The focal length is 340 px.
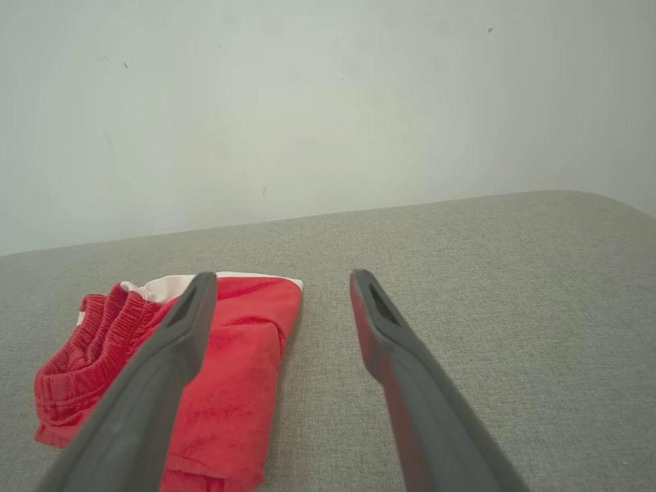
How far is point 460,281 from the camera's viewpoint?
30.1cm

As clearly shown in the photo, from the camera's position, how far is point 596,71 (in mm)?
551

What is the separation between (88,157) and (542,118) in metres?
0.81

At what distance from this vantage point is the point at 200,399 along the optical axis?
17.2 cm

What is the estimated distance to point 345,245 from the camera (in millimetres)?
380

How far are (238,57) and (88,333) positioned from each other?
48.8 cm

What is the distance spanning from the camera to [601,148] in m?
0.60

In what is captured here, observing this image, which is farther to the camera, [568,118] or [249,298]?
[568,118]

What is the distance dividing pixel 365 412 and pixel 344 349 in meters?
0.05

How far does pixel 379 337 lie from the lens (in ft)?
0.28

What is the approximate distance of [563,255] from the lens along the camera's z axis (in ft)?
1.07

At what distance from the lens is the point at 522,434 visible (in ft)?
0.61

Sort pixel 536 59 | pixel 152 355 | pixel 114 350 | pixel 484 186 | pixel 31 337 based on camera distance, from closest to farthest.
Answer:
pixel 152 355 < pixel 114 350 < pixel 31 337 < pixel 536 59 < pixel 484 186

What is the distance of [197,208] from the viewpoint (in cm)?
65.0

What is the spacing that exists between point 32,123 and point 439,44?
2.375 ft

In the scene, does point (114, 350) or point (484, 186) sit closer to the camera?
point (114, 350)

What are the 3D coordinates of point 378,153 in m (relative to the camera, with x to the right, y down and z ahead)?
(0.086, -0.161, 0.605)

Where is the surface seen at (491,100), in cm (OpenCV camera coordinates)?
(25.8, -23.0, 57.0)

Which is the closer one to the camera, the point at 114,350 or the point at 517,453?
the point at 517,453

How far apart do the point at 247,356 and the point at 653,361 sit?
25.9 cm

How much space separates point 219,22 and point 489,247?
0.51 m

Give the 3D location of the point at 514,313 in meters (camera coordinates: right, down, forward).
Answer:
(0.141, 0.052, 0.263)

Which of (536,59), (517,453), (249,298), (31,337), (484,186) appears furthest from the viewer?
(484,186)
